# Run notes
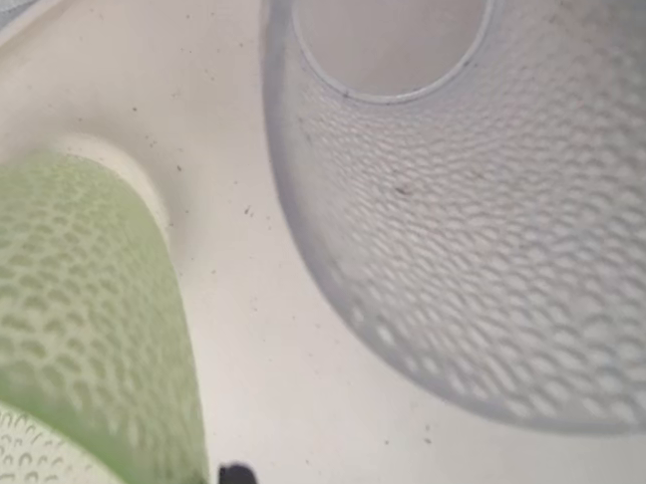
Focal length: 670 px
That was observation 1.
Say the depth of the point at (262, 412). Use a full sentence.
The point at (262, 412) sits 7.8 inches from the camera.
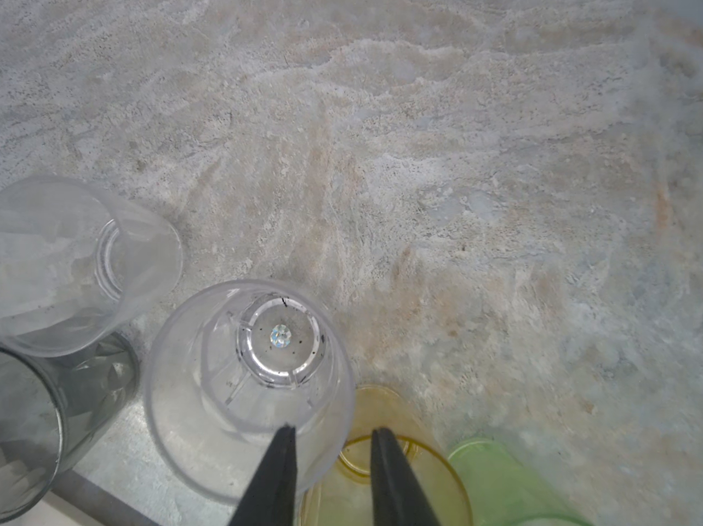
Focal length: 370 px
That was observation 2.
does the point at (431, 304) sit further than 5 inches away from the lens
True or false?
True.
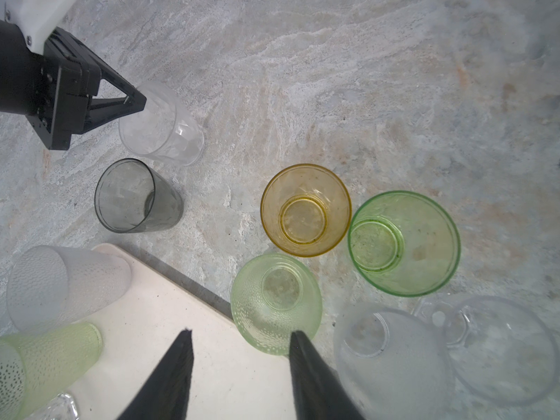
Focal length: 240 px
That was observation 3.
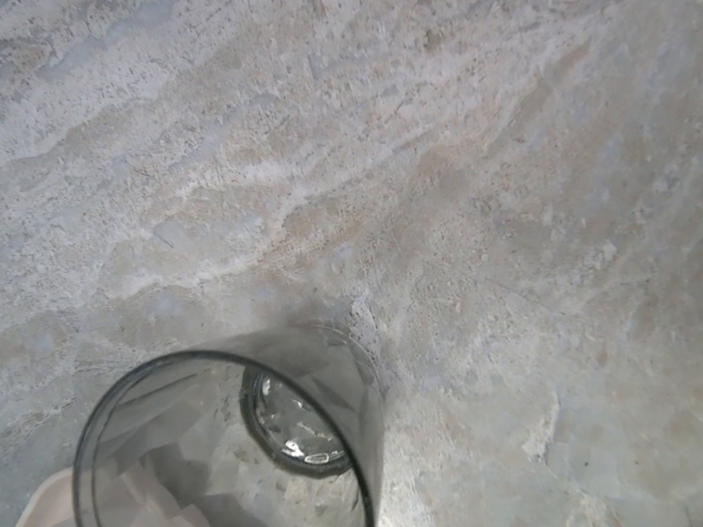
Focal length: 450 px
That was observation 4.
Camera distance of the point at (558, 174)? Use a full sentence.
From where the picture was taken, the point at (558, 174) is about 6.1 inches away.
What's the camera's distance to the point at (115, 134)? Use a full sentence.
The z-distance from the camera to the point at (115, 134) is 7.5 inches.
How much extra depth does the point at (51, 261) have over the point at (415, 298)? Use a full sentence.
With the point at (415, 298) set to zero depth, the point at (51, 261) sits at 1.3 inches.
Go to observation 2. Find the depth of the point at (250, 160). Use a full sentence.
As far as I can tell, the point at (250, 160) is 9.1 inches from the camera.
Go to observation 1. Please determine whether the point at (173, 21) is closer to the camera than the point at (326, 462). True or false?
True.
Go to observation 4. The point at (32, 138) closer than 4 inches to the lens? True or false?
False.
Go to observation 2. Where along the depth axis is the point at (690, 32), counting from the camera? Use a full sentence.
Relative to the camera, the point at (690, 32) sits at a depth of 9.1 inches.
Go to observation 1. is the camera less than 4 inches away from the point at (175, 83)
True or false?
False.
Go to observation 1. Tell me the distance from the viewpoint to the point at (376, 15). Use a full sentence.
The z-distance from the camera to the point at (376, 15) is 6.3 inches.
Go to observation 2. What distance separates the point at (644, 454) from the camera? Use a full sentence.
Seen from the camera, the point at (644, 454) lies at a depth of 9.7 inches.
